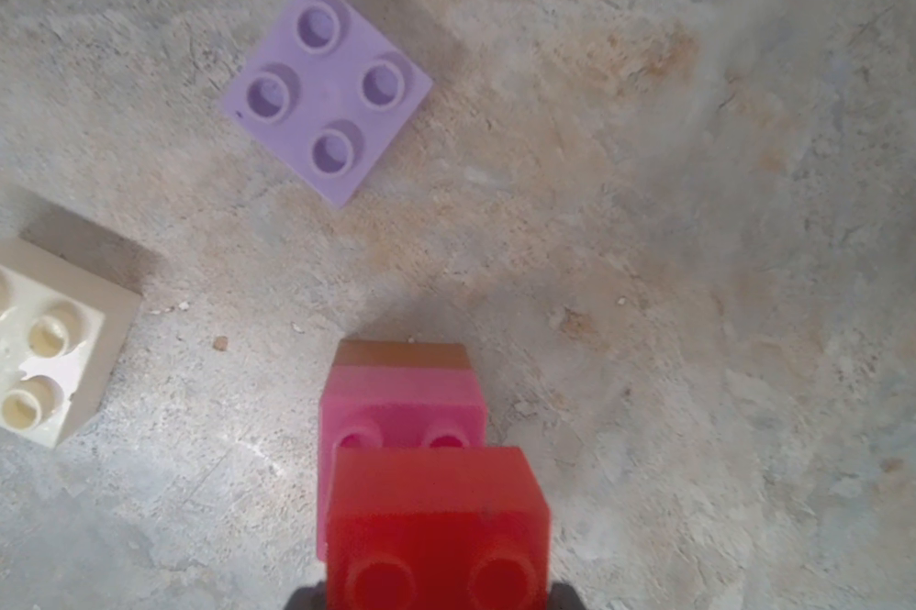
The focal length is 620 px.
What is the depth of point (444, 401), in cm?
12.3
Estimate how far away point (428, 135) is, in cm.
14.6
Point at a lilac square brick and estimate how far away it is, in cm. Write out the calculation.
Location: (329, 87)
Opposite edges: (264, 38), (389, 146)
Size in pixels = √((389 − 264)² + (146 − 38)²) = 165 px
Physical size ≈ 3.2 cm
Distance = focal length × physical size / size in pixels = 620 × 3.2 / 165 = 12.0 cm
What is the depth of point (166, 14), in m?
0.140
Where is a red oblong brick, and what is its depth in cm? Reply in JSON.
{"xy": [437, 593], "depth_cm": 8.3}
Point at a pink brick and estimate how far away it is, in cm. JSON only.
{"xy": [398, 410], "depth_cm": 12.2}
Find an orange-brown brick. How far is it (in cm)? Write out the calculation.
Location: (402, 356)
Opposite edges: (336, 352), (468, 357)
Size in pixels = √((468 − 336)² + (357 − 352)²) = 132 px
Physical size ≈ 3.1 cm
Distance = focal length × physical size / size in pixels = 620 × 3.1 / 132 = 14.6 cm
